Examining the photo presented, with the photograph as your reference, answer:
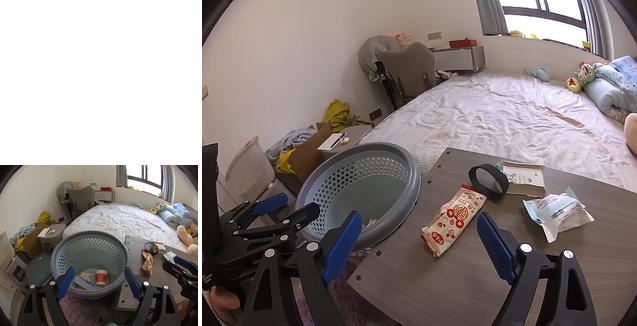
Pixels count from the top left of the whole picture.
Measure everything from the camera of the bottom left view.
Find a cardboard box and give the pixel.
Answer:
(32, 240)

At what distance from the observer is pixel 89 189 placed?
0.886 meters

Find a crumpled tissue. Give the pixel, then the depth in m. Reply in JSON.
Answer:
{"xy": [86, 274], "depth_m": 0.429}

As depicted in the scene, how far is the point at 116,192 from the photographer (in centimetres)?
133.1

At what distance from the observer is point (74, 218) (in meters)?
1.467

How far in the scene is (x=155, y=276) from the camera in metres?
0.195

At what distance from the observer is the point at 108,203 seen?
127.3cm

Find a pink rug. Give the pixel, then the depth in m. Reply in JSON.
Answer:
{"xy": [76, 311], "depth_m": 0.228}

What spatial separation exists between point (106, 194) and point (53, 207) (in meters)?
1.015

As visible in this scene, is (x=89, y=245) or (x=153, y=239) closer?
(x=89, y=245)

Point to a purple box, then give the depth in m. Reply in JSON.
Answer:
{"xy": [85, 283], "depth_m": 0.344}

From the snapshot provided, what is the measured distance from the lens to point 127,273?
0.335 ft

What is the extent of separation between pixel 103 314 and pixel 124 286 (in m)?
0.518

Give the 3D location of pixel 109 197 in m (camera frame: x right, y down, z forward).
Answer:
(0.172, -0.928, 1.137)

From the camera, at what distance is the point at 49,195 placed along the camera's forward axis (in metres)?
0.868

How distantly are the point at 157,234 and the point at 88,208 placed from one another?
1143 millimetres

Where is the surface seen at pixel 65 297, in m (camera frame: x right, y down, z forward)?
(-0.157, 0.222, 0.276)

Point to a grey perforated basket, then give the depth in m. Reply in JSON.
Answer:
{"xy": [90, 234], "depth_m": 0.332}

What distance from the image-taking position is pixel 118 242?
0.283m

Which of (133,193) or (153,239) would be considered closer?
(153,239)

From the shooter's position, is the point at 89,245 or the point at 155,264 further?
the point at 89,245

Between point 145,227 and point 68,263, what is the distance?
71.1 centimetres

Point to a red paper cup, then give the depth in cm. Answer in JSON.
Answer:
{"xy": [101, 277], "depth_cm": 38.4}
